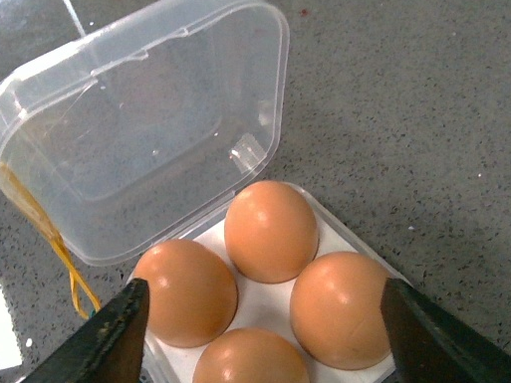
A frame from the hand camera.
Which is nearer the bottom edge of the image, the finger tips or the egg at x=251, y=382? The egg at x=251, y=382 is nearer the bottom of the image than the finger tips.
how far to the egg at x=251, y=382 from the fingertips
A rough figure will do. The gap is 4 cm.
